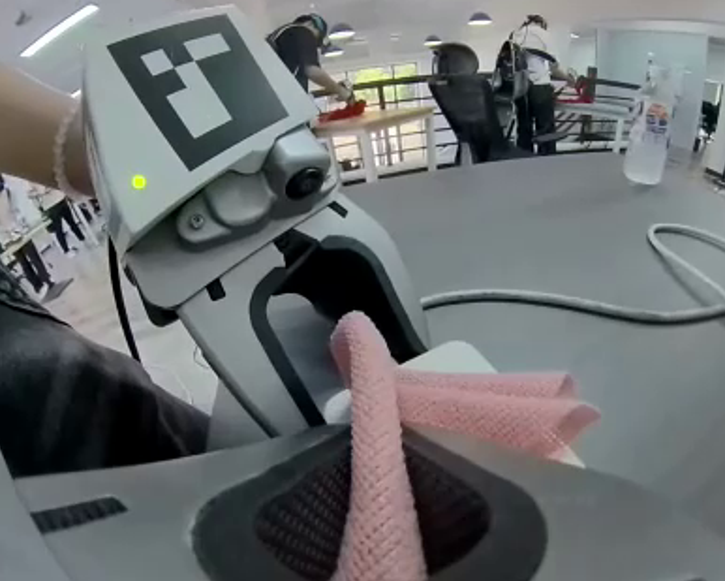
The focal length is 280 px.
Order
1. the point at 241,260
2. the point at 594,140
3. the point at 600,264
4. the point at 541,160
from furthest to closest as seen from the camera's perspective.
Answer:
the point at 594,140 → the point at 541,160 → the point at 600,264 → the point at 241,260

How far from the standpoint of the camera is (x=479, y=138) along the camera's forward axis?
4.157 ft

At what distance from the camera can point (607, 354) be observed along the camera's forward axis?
5.76 inches

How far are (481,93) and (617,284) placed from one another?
1.329 metres

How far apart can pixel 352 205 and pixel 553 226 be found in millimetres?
258

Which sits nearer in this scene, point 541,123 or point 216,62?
point 216,62

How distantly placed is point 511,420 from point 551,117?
8.156 ft

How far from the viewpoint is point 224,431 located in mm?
159

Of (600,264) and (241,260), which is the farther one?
(600,264)

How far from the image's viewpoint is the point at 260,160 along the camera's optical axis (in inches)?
4.21

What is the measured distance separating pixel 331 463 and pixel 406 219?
315 millimetres

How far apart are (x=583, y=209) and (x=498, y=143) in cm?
125.0

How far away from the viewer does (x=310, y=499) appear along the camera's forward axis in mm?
66

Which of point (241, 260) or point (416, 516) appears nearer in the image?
point (416, 516)

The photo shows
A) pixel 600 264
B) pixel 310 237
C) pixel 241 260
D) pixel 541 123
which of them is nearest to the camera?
pixel 241 260

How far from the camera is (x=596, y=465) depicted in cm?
10.1

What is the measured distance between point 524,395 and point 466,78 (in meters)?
1.451

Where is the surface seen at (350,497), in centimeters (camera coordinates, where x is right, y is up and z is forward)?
(-0.4, -6.4, 7.7)

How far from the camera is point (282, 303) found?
0.823 ft

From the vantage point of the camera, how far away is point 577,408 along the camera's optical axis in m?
0.101

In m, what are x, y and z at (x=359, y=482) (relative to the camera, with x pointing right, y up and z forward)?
(-0.001, -0.057, 0.076)

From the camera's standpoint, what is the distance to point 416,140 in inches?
126.05

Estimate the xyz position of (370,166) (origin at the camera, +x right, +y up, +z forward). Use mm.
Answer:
(44, 709, 1531)
